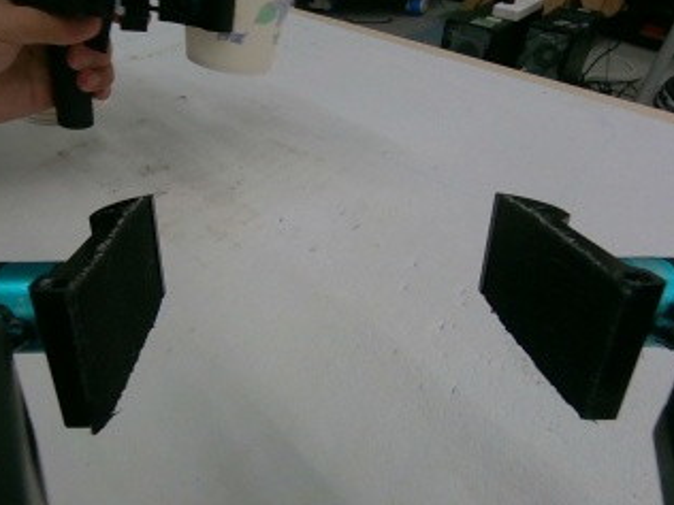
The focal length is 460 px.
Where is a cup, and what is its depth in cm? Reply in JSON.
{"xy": [237, 52], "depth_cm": 26.1}
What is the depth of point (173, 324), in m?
0.219
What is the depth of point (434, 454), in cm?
17.3
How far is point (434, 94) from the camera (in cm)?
40.3
